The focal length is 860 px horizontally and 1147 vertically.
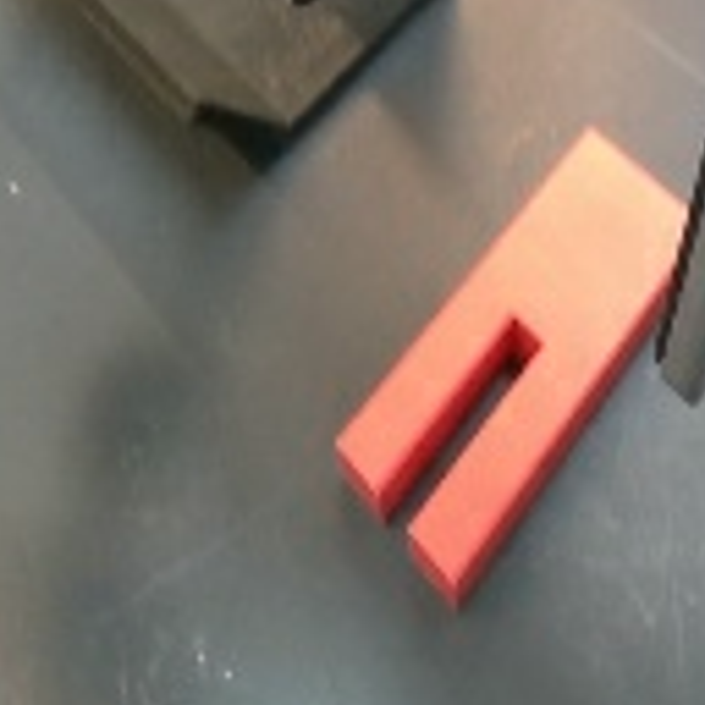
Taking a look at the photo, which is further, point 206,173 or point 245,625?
point 206,173

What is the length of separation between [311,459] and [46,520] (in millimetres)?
69

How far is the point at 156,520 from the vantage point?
228mm

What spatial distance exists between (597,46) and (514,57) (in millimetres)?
27

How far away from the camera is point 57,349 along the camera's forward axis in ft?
0.83

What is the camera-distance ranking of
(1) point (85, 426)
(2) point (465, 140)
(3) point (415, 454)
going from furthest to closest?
(2) point (465, 140), (1) point (85, 426), (3) point (415, 454)

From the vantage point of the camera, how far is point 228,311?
0.25 meters

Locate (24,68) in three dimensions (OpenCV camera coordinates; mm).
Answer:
(-108, -71, 296)

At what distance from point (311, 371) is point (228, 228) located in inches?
1.82

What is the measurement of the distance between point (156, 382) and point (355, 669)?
3.23 inches

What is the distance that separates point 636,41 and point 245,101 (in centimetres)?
12.6

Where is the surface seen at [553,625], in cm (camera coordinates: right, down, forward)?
(4.8, 4.9, 20.4)

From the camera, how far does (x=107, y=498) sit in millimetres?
232

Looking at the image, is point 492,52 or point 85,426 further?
point 492,52

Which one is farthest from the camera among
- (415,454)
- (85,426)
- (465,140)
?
(465,140)

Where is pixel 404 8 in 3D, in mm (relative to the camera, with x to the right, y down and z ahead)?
(17, -84, 276)

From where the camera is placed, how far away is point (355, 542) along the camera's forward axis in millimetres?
219

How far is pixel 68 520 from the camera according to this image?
232mm

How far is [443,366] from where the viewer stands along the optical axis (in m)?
0.22

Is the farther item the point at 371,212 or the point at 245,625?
the point at 371,212

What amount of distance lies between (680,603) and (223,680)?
11.0 cm

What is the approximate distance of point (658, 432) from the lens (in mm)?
218

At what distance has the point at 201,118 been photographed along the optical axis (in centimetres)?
23.4
